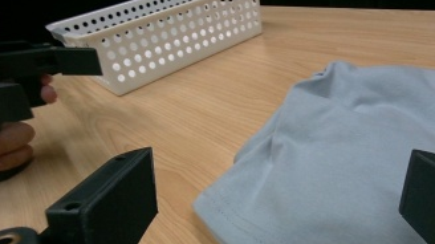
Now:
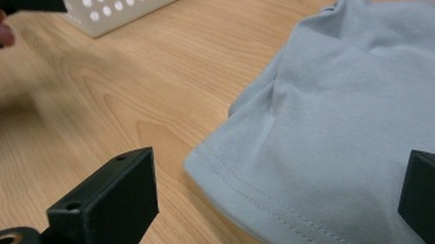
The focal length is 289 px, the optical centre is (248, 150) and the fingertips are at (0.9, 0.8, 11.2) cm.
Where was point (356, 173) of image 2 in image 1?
[338, 208]
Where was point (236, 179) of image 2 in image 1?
[238, 217]
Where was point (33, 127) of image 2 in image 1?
[61, 172]
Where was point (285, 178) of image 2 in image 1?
[280, 215]
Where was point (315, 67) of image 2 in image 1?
[307, 122]
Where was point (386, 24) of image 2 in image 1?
[368, 86]
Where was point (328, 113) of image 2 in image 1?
[317, 160]
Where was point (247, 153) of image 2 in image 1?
[248, 194]
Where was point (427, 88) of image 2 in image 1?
[401, 136]
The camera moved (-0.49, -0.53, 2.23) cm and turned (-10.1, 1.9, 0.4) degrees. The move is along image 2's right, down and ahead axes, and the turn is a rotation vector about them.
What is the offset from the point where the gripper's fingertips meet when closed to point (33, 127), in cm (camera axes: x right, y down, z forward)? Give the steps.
Same point in image 1: (61, 172)
Lens distortion: small
Corrected for the turn = (61, 172) rotated by (10.1, -1.9, -0.4) degrees = (47, 122)
Disparity in x = 47 - 33 = 14 px
Pixels from centre = 47 - 248 = -201 px
Depth = (focal length * move right - pixels from centre * move ahead) / disparity = (289 * (-0.49) - (-201) * 2.23) / 14 = (-141.61 - (-448.23)) / 14 = 306.62 / 14 = 21.9 cm
Right of the camera = (x - centre x) * depth / focal length = (33 - 248) * 21.9 / 289 = -16.3 cm
Down from the camera = (y - centre y) * depth / focal length = (127 - 150) * 21.9 / 289 = -1.7 cm
Offset = (right, down, depth) - fingertips = (-16.3, -1.7, 21.9) - (0.9, 0.8, 11.2) = (-17.2, -2.5, 10.7) cm
Between the fingers? no
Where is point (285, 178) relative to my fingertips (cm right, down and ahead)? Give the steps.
Same point in image 1: (280, 215)
Lens distortion: small
Corrected for the turn = (280, 215) rotated by (10.1, -1.9, -0.4) degrees = (270, 163)
Disparity in x = 270 - 285 = -15 px
Pixels from centre = 270 - 248 = 22 px
Depth = (focal length * move right - pixels from centre * move ahead) / disparity = (289 * (-0.49) - 22 * 2.23) / (-15) = (-141.61 - 49.06) / (-15) = -190.67 / (-15) = 12.7 cm
Right of the camera = (x - centre x) * depth / focal length = (285 - 248) * 12.7 / 289 = 1.6 cm
Down from the camera = (y - centre y) * depth / focal length = (178 - 150) * 12.7 / 289 = 1.2 cm
Offset = (right, down, depth) - fingertips = (1.6, 1.2, 12.7) - (0.9, 0.8, 11.2) = (0.7, 0.4, 1.5) cm
Between the fingers? maybe
